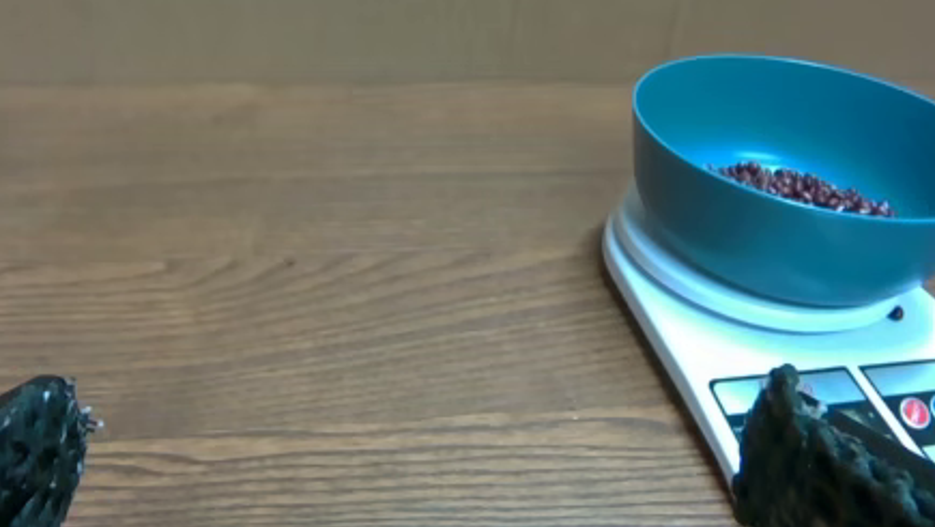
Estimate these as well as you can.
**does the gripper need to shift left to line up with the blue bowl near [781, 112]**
No

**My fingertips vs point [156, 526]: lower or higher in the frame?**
Higher

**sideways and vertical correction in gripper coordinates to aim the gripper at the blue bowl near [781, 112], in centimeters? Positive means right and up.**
20.9, -7.8

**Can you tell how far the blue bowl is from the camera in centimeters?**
40.8

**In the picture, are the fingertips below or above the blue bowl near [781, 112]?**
Below

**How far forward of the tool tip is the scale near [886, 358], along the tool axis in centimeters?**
17.3

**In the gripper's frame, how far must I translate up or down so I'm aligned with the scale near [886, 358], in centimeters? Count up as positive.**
-14.2

